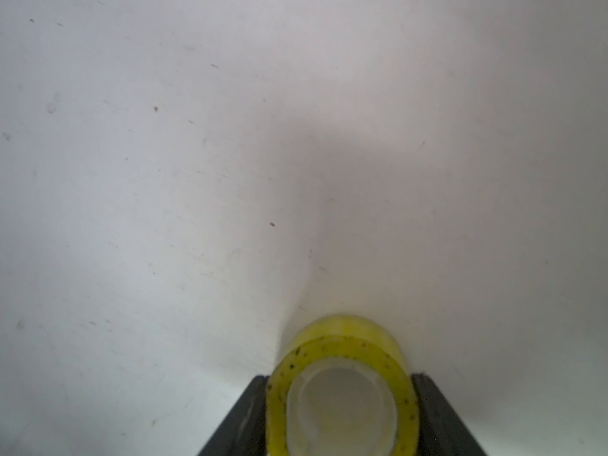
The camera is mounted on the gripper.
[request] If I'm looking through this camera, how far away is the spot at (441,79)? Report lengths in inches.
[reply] 3.4
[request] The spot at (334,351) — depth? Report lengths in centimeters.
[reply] 7.8
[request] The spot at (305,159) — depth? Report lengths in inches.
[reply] 3.8
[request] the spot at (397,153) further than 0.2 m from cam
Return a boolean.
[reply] false
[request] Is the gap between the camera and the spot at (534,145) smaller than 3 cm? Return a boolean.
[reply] false
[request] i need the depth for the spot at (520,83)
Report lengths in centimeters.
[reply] 8.1
